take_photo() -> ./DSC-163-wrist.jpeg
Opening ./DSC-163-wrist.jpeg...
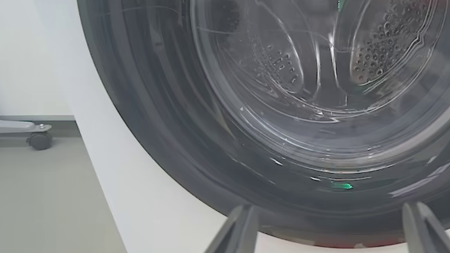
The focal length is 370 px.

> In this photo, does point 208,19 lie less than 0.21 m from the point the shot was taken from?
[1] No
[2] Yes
1
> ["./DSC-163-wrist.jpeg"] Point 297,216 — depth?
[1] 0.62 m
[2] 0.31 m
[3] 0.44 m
3
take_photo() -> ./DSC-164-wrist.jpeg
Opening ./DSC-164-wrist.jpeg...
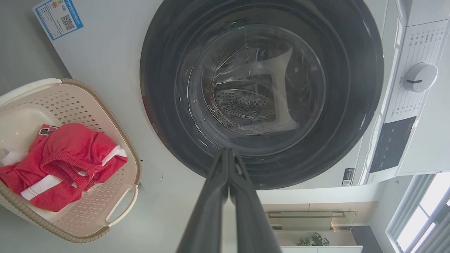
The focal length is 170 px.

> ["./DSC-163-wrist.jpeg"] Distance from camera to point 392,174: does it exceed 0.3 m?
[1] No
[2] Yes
2
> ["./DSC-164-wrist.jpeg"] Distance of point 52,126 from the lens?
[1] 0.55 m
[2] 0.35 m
2
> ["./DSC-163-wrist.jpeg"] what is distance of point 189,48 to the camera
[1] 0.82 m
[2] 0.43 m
2
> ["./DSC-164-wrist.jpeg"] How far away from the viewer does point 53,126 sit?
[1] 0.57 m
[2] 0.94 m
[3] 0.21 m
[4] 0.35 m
4
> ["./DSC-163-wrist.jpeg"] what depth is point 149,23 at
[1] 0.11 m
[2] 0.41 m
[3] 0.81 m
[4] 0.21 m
2
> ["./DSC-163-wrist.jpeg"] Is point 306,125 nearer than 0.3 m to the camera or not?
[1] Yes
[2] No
2
